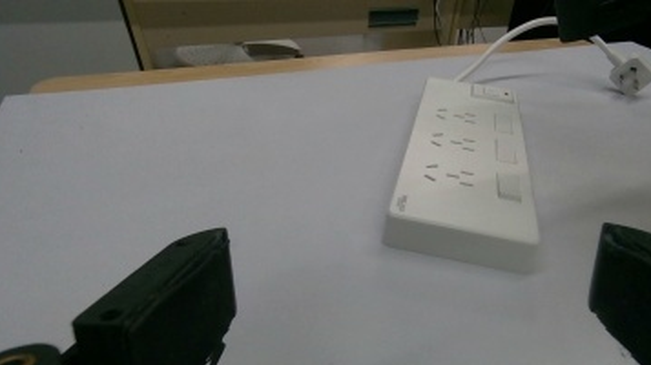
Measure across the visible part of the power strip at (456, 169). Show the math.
Physical size ~ 8.3 cm
Edge pixels: (404, 159), (529, 184)
Apparent size = sqrt((529 - 404)**2 + (184 - 159)**2) = 127 px
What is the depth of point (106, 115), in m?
0.331
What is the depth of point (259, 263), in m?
0.221
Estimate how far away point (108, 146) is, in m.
0.296
